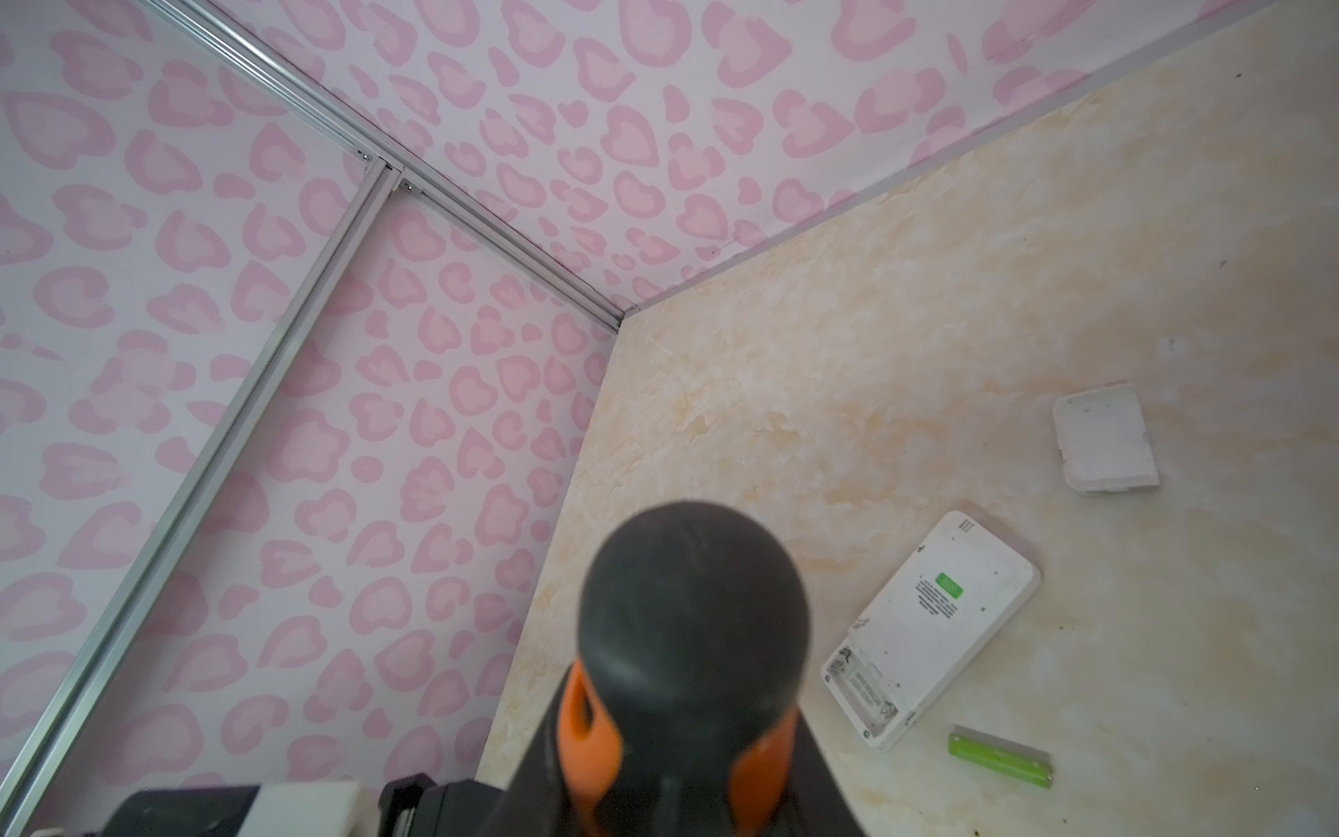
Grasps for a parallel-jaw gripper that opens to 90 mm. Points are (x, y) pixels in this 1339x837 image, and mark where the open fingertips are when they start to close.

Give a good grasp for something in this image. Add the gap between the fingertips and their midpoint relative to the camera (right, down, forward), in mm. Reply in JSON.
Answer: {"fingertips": [[877, 582], [980, 689]], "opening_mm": 78, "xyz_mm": [159, 121, 290]}

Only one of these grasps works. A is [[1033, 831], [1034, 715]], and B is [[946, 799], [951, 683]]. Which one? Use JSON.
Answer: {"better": "A", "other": "slips"}

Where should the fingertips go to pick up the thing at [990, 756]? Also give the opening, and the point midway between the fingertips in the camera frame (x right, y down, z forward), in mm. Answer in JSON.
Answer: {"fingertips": [[999, 721], [1001, 801]], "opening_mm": 34, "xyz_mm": [174, 165, 242]}

